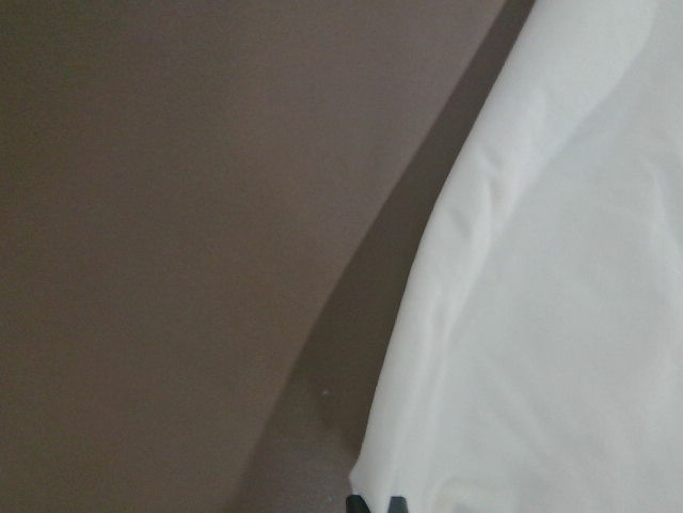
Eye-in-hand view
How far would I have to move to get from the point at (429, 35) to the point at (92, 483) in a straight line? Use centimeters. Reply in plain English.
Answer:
A string stretched from the point at (429, 35) to the point at (92, 483) would measure 20.3 centimeters.
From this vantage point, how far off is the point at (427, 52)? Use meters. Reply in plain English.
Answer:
The range from the camera to the point at (427, 52) is 0.189 meters.
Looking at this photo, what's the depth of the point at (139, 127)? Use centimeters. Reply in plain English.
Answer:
In this image, the depth of the point at (139, 127) is roughly 17.5 centimeters.
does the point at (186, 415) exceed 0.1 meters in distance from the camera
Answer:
Yes
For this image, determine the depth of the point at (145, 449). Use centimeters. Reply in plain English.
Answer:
Looking through the camera, the point at (145, 449) is about 17.4 centimeters away.
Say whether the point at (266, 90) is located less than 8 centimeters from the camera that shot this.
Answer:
No
